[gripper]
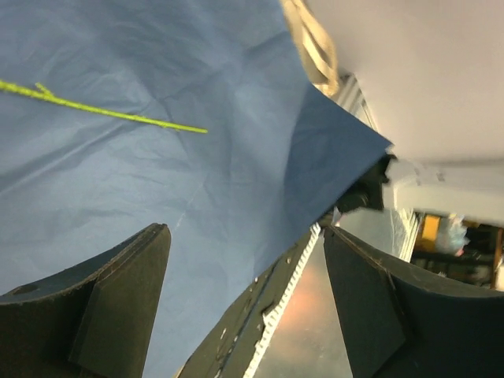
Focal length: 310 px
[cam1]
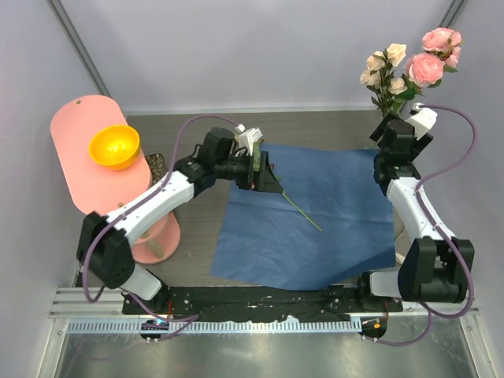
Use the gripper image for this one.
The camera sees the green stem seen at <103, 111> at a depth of 12.0 inches.
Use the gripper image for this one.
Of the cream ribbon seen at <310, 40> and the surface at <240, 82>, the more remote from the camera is the cream ribbon seen at <310, 40>.
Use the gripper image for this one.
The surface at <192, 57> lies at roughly 15.0 inches from the camera.
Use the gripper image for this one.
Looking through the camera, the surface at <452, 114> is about 26.1 inches away.
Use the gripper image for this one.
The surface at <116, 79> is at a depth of 12.4 inches.
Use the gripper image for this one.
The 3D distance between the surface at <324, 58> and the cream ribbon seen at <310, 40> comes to 1.9 inches.
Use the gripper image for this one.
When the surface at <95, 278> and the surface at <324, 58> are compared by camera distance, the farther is the surface at <324, 58>.
